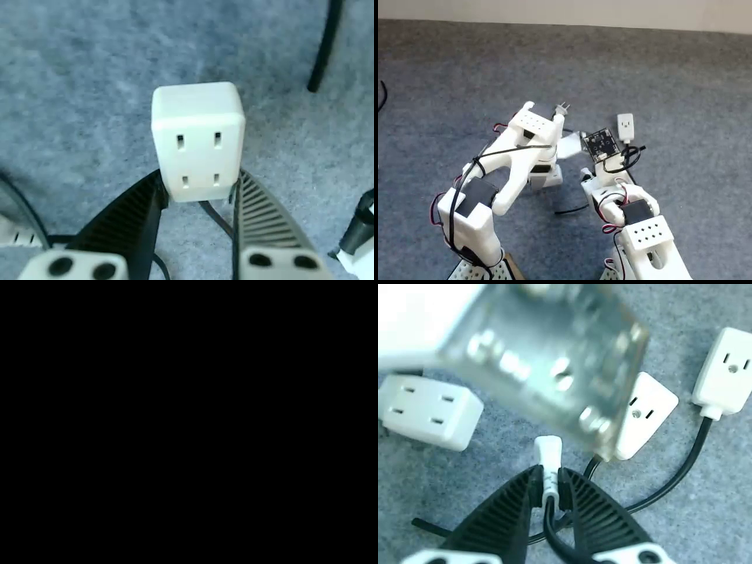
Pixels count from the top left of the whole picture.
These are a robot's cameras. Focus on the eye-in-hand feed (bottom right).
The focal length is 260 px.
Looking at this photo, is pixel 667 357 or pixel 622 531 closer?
pixel 622 531

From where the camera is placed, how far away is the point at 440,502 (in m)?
0.156

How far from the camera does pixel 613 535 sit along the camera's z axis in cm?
8.5

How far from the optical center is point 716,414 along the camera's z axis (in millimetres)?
169

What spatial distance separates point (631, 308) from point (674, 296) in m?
0.036

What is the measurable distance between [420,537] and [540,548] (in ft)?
0.225

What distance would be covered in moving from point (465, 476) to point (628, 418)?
10.4 centimetres

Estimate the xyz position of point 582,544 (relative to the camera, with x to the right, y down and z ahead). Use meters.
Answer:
(0.003, 0.038, 0.082)

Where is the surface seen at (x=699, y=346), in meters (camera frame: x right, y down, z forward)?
(0.091, -0.057, 0.191)

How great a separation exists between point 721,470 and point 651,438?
0.160 ft

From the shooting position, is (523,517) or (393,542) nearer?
(523,517)

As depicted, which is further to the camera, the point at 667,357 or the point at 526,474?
the point at 667,357

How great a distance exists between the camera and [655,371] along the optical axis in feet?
0.602

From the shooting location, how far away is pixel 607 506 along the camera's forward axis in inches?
3.92

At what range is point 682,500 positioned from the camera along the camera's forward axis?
0.542 feet

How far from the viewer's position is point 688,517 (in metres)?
0.163

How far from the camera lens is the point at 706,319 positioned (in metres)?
0.197
